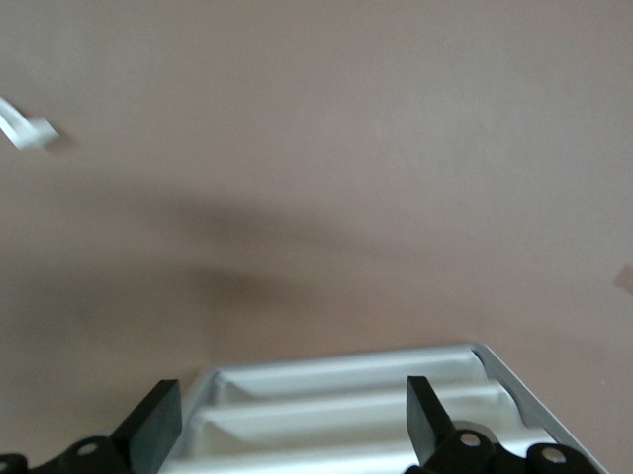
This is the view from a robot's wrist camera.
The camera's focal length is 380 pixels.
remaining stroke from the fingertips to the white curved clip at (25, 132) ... 18.0 centimeters
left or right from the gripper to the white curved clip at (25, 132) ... Left
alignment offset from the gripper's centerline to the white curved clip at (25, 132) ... Left: 24.7 centimeters, up: 14.2 centimeters
